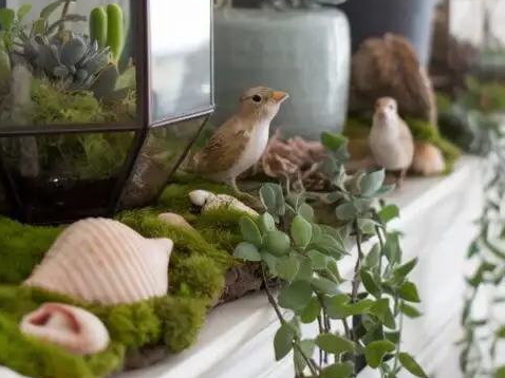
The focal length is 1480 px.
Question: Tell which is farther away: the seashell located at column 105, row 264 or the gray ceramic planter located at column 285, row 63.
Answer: gray ceramic planter

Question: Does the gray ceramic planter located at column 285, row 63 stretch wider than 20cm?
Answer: No.

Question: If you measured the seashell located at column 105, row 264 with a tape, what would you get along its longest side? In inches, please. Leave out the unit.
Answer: 2.7

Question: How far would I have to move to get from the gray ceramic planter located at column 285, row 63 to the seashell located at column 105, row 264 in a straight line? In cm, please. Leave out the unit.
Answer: 35.0

